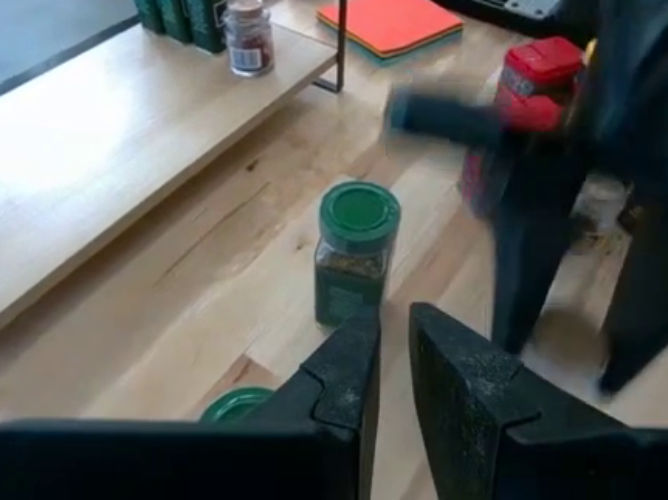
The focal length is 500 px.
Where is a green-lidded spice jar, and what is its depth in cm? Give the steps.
Pixel: (360, 206)
Endpoints: (315, 251), (390, 259)
Span in pixels = √((390 − 315)² + (259 − 251)²) = 75 px
Physical span ≈ 4.3 cm
Distance from the camera = focal length × physical span ÷ span in pixels = 500 × 4.3 ÷ 75 = 28.7 cm
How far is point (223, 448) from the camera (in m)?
0.035
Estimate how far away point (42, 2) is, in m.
2.400
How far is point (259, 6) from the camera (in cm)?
41.8
